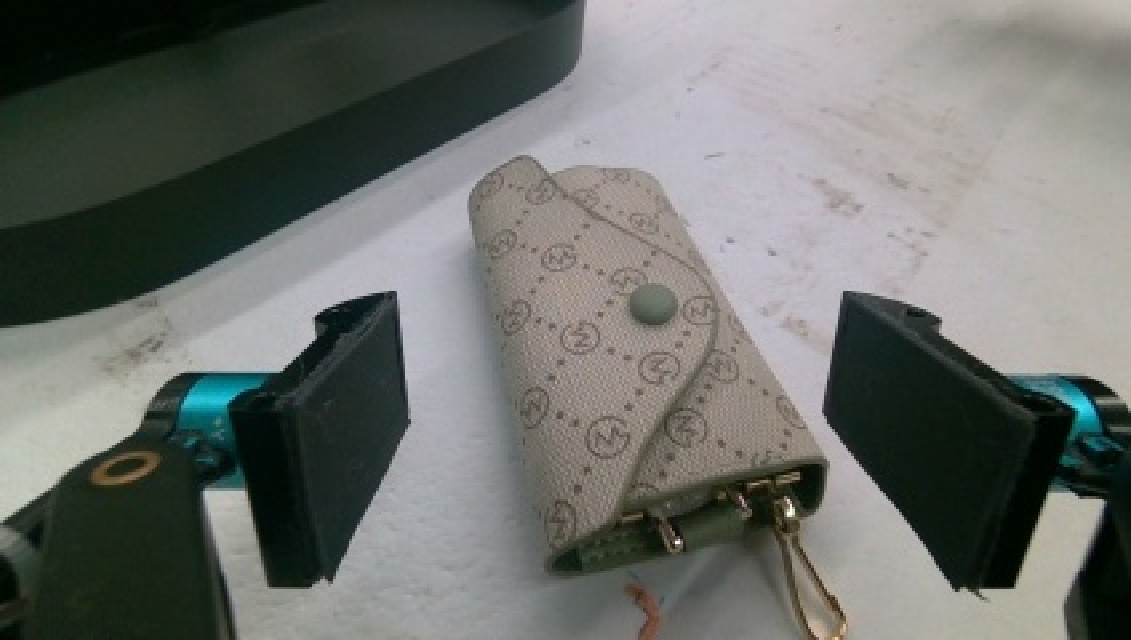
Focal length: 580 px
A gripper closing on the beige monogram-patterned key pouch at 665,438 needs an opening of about 5 centimeters.
